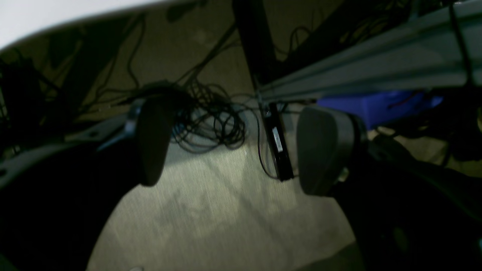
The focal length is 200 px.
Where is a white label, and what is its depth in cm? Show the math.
Position in the image: (275, 129)
Endpoints: (274, 127), (280, 152)
Apparent size = sqrt((280 - 274)^2 + (152 - 127)^2) = 26 px
True size: about 11.2 cm
Depth = focal length * true size / apparent size = 200 * 11.2 / 26 = 86.2 cm
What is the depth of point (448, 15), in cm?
15.6
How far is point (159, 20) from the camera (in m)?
0.832
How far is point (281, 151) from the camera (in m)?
0.909
